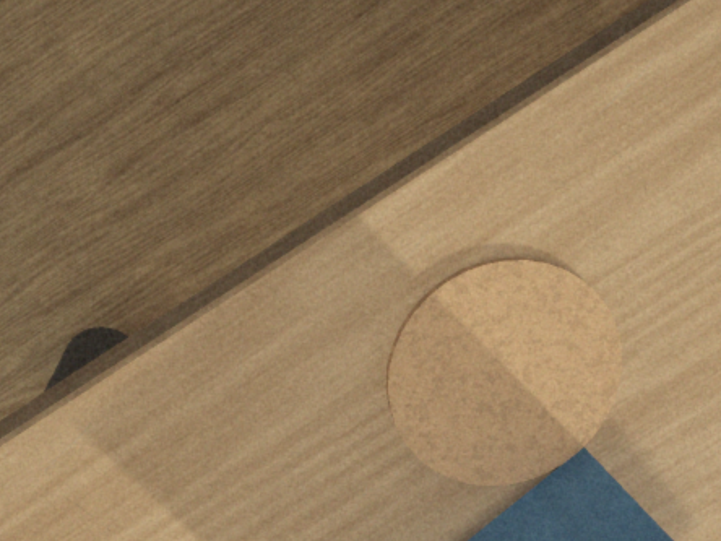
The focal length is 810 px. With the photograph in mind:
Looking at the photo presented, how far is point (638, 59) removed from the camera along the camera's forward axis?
0.980 ft

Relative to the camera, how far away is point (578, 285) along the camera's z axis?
1.026 ft

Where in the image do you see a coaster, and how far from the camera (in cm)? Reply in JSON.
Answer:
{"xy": [504, 371], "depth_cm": 31.6}

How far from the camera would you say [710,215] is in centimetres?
31.9

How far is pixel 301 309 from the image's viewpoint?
0.985ft

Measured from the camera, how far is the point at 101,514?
12.07 inches

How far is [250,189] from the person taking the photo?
0.920 m

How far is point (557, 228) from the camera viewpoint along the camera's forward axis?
0.310 meters

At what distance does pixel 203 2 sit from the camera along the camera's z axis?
2.830 feet
